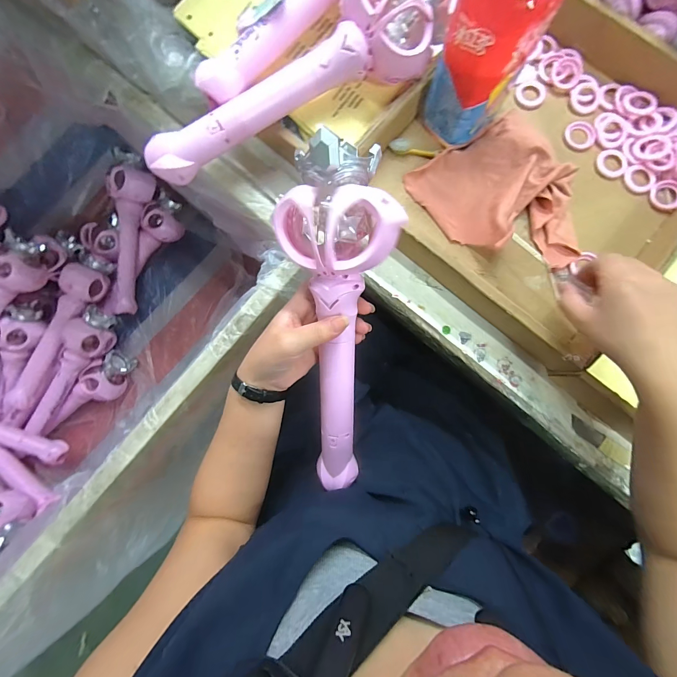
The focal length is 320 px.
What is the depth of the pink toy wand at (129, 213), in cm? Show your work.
Edges: (131, 163), (131, 314)
Physical size ≈ 34.1 cm
Size in pixels = 314 - 163 = 151 px
Depth = focal length * physical size / size in pixels = 320 * 34.1 / 151 = 72.3 cm
